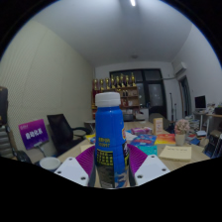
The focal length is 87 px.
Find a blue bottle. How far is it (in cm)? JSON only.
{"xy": [109, 139], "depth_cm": 9.5}
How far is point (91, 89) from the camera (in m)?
3.475
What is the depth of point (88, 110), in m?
3.188
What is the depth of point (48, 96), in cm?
139.5
